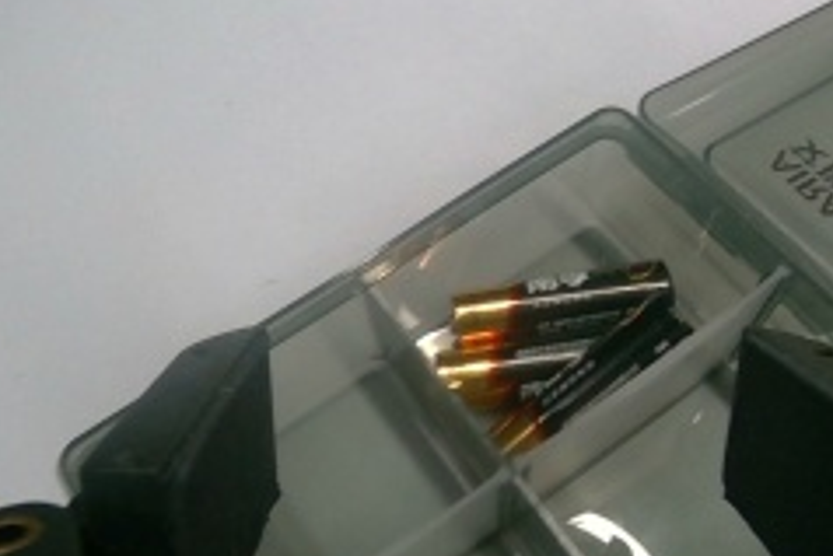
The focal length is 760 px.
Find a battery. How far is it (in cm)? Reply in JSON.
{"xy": [551, 305], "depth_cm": 17.1}
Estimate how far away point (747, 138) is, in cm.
18.1
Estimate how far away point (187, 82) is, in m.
0.224
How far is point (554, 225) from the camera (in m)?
0.192
